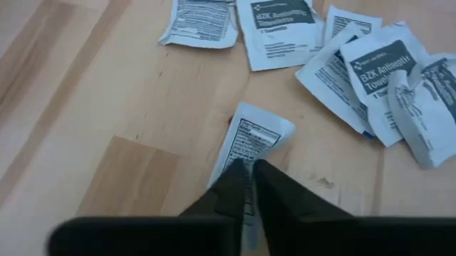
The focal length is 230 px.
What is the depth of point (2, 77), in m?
0.11
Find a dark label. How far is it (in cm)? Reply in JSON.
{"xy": [390, 59], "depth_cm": 10.2}
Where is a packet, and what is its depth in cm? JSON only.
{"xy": [282, 25], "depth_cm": 10.7}
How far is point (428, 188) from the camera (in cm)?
9.0
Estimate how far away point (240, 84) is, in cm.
10.2
